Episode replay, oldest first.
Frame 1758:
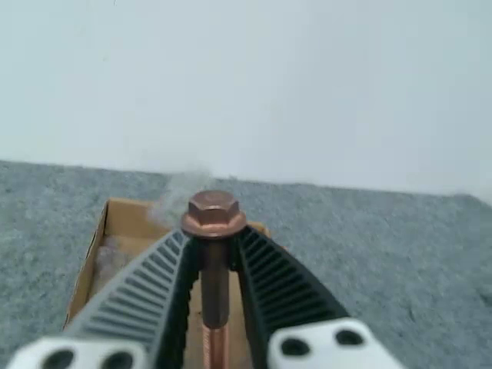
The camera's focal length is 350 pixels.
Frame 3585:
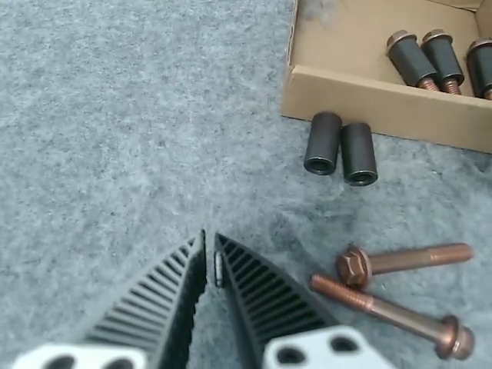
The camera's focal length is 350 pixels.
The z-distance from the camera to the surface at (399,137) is 21.7cm.
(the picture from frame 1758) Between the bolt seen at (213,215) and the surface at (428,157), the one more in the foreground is the bolt seen at (213,215).
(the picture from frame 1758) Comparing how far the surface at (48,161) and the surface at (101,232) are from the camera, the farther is the surface at (48,161).
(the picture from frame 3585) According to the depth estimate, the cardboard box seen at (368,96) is 19.3cm from the camera.
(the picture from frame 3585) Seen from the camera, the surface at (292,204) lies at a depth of 18.9cm.
